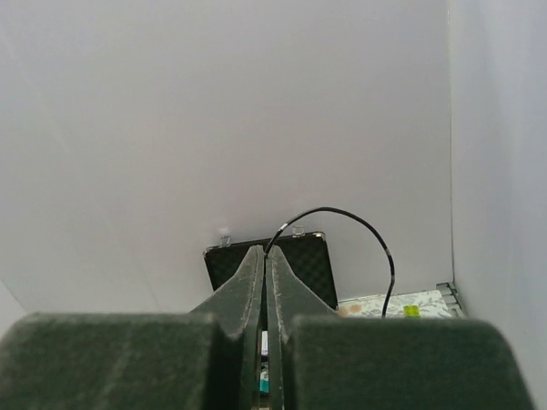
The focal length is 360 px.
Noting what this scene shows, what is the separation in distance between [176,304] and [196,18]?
72.3 cm

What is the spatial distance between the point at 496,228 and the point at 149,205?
72.1 centimetres

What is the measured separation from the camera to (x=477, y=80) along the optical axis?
573 mm

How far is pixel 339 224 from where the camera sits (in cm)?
84.9

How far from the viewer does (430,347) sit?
3.2 cm

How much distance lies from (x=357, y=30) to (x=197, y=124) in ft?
1.184

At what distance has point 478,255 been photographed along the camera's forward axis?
27.89 inches

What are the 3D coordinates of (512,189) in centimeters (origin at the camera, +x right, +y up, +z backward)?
(35.3, 2.3, -52.6)

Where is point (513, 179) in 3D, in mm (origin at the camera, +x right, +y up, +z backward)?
(348, 37, -518)

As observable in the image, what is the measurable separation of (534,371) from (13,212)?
1.140 metres

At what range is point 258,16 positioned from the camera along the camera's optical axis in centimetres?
64.9

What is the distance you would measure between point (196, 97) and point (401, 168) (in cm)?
46.0

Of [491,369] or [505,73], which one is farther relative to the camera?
[505,73]

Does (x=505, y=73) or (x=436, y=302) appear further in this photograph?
(x=436, y=302)

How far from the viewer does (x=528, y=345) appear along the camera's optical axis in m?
0.567

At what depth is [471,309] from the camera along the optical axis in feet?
2.668

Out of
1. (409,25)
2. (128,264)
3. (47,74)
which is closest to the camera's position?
(409,25)

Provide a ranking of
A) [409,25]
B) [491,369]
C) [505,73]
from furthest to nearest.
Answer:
[409,25]
[505,73]
[491,369]

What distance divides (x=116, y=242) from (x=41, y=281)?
28.5 centimetres

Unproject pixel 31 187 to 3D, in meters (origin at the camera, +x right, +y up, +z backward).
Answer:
(-0.583, 0.042, -0.846)

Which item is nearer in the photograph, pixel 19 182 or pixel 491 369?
pixel 491 369

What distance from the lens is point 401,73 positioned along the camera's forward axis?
0.682 m

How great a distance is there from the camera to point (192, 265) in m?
0.932
